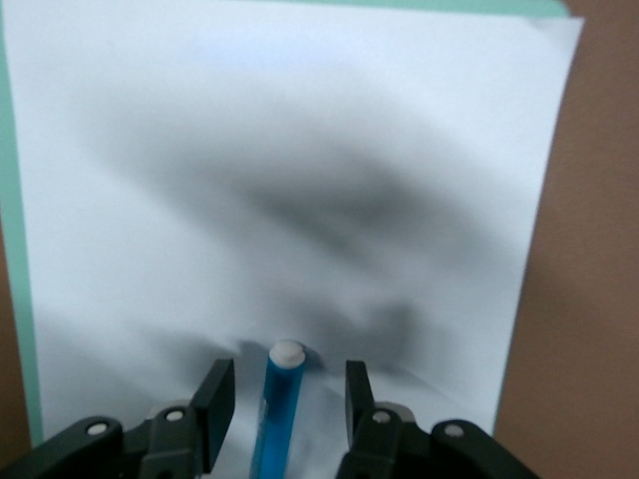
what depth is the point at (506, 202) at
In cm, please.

15.8 centimetres

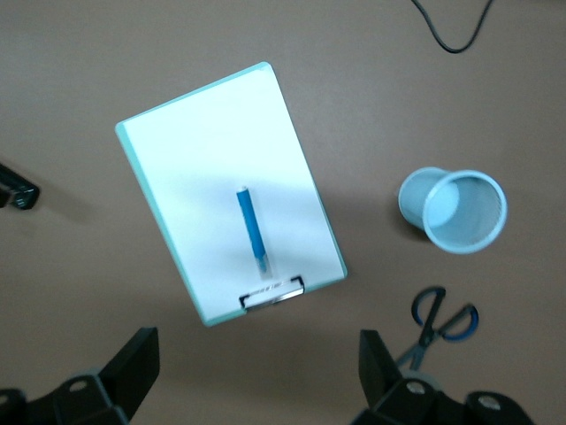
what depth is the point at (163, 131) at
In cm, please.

45.3 centimetres

